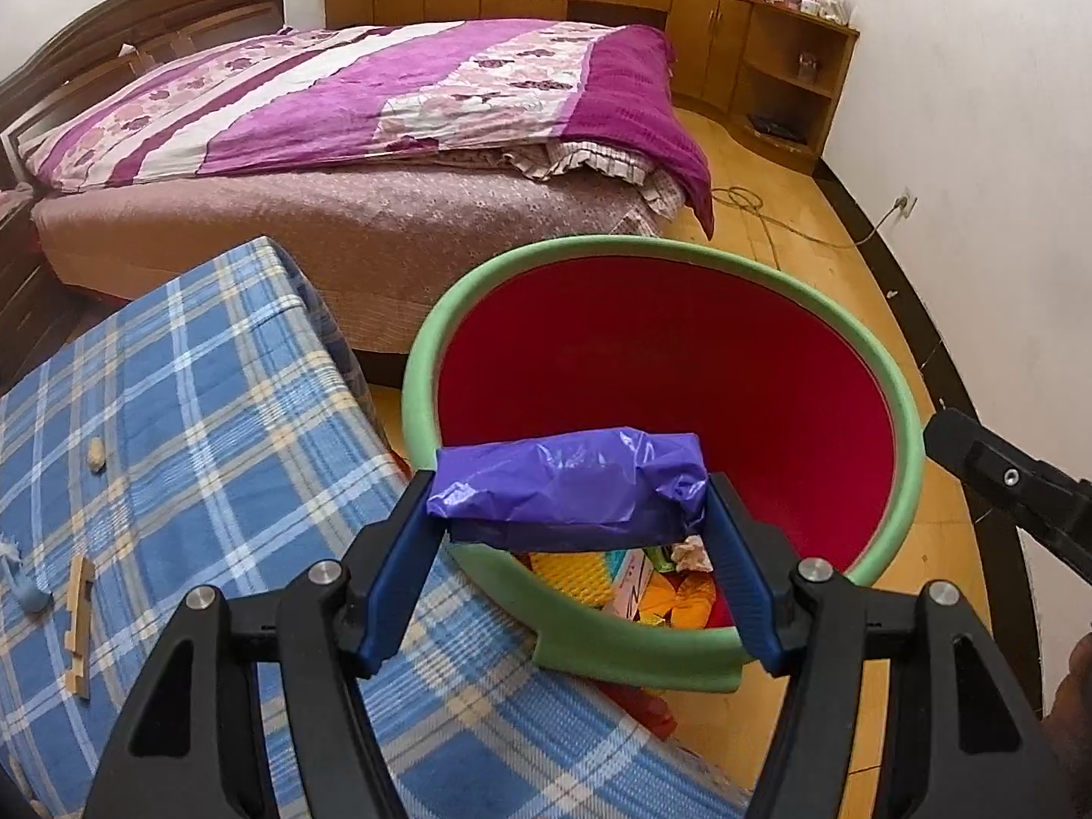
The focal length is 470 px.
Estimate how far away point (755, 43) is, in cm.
190.4
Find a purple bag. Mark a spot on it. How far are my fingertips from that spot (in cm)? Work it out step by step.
Where the fingertips would meet: at (577, 480), depth ≈ 13.1 cm
Purple bag: at (611, 487), depth ≈ 11.0 cm
Ahead = object depth − fingertip depth = 11.0 − 13.1 = -2.1 cm
Right of the fingertips ≈ 0.8 cm
Down from the fingertips ≈ -0.3 cm
Straight-line distance = √(ahead² + right² + down²) = √((-2.1)² + 0.8² + (-0.3)²) = 2.3 cm
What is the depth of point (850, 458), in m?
0.225
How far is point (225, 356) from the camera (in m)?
0.227
